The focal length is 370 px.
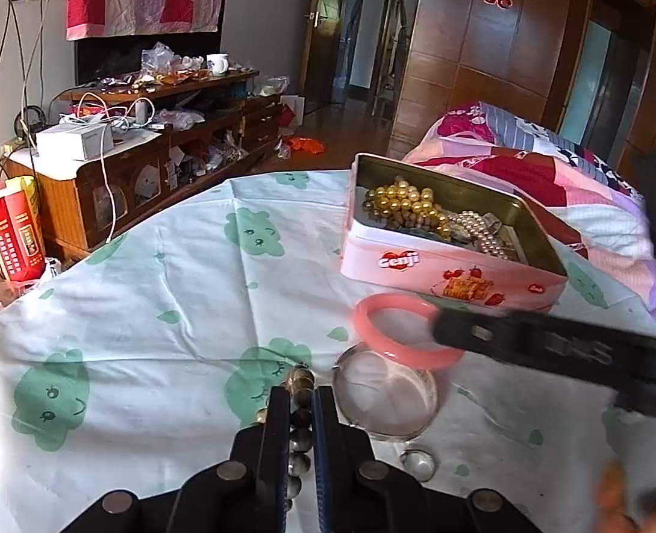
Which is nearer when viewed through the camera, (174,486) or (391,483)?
(391,483)

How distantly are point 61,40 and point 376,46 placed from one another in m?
3.65

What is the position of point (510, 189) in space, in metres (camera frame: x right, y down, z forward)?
(0.350, -0.153, 0.639)

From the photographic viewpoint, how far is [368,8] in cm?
349.8

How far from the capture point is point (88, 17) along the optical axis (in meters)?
0.86

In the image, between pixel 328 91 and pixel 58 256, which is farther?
pixel 328 91

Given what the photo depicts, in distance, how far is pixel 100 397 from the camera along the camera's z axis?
0.498 feet

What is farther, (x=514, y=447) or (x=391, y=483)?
(x=514, y=447)

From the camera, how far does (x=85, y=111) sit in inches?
42.18

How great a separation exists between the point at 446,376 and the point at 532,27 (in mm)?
3203

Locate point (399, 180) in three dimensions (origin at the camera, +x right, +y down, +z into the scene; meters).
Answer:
(0.073, -0.088, 0.368)

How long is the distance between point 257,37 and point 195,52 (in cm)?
80.9

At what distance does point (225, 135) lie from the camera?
1.69 m

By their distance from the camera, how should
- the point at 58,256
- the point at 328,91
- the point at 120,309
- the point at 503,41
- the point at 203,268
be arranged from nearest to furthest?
the point at 120,309 → the point at 203,268 → the point at 58,256 → the point at 503,41 → the point at 328,91

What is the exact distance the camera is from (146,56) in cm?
115.1

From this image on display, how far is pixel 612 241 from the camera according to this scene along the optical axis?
618mm

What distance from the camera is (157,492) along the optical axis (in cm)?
12.3

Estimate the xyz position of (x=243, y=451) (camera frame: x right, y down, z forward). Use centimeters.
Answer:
(-2.0, 4.4, 7.8)

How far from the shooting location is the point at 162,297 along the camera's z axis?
8.72 inches

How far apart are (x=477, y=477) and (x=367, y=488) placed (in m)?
0.14

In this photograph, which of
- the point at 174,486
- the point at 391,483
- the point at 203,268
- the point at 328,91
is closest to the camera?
the point at 391,483

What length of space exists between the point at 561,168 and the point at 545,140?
0.50m

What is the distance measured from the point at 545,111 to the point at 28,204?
3.34 m
